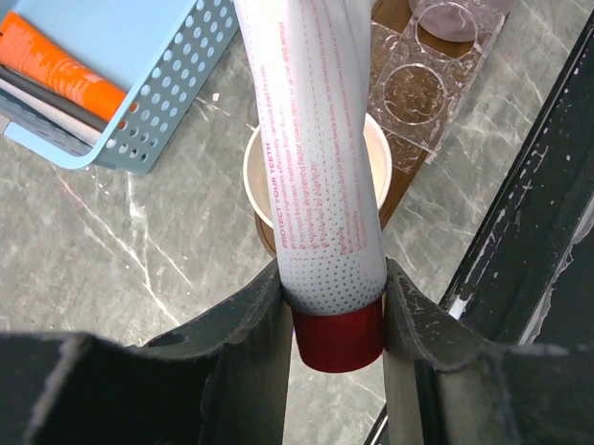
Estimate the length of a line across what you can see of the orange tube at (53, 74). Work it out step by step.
Physical span ≈ 3.5 cm
Endpoints: (45, 87), (68, 53)
Span in pixels = √((68 − 45)² + (87 − 53)²) = 41 px
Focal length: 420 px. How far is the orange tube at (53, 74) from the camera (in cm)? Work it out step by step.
Depth = focal length × physical span ÷ span in pixels = 420 × 3.5 ÷ 41 = 35.9 cm
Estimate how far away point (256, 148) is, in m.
0.23
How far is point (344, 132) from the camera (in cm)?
10.0
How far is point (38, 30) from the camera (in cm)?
36.0
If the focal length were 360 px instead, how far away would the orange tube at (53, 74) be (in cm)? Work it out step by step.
Depth = focal length × physical span ÷ span in pixels = 360 × 3.5 ÷ 41 = 30.7 cm
